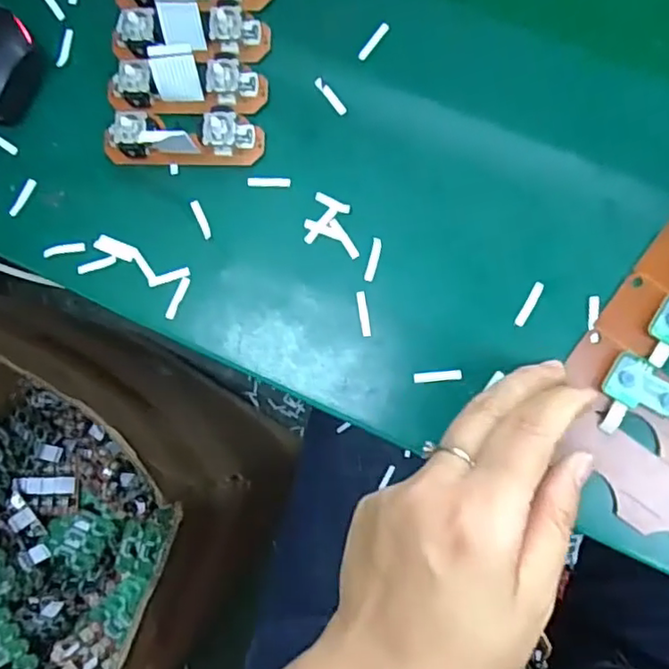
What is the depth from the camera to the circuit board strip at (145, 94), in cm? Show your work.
Edge pixels: (107, 86), (268, 86)
Actual size across the view ≈ 7.5 cm
Size in the image = 268 − 107 = 161 px
Focal length ≈ 620 px
Distance = focal length × actual size ÷ size in the image = 620 × 7.5 ÷ 161 = 28.9 cm
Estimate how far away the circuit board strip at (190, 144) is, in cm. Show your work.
Edge pixels: (104, 139), (265, 139)
Actual size across the view ≈ 7.5 cm
Size in the image = 265 − 104 = 161 px
Distance = focal length × actual size ÷ size in the image = 620 × 7.5 ÷ 161 = 28.9 cm
